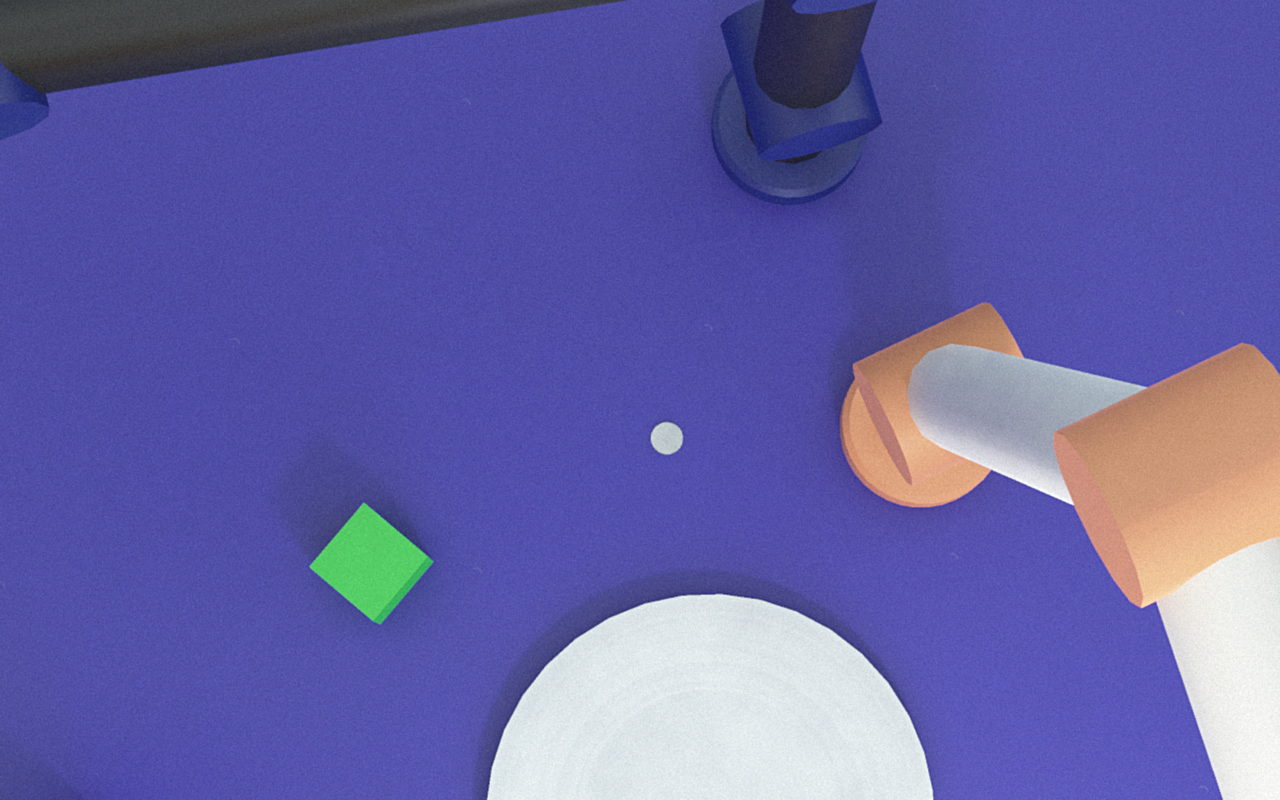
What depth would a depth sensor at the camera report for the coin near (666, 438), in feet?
Its depth is about 6.2 feet.
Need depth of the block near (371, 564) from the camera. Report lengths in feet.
The camera is 6.1 feet from the block near (371, 564).
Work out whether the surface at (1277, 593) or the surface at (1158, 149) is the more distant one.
I think the surface at (1158, 149).
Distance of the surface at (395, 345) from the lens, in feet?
I'd say 6.3 feet.
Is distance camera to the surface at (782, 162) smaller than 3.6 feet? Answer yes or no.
No.
